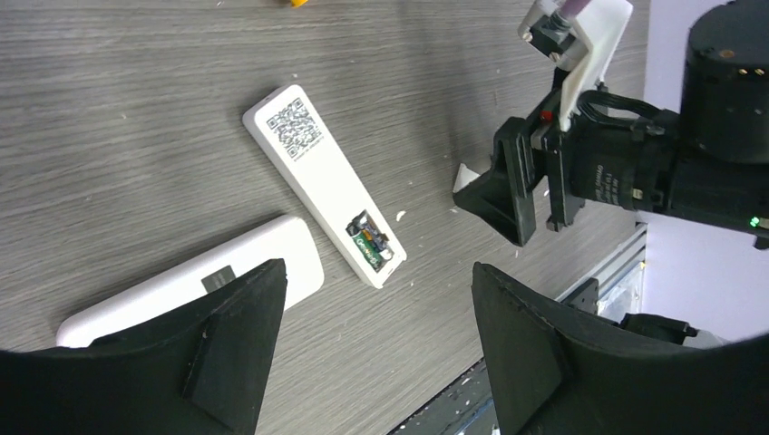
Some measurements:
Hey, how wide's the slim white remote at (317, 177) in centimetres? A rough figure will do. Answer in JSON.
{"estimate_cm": 4}
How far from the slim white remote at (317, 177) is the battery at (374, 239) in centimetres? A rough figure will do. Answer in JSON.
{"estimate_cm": 7}
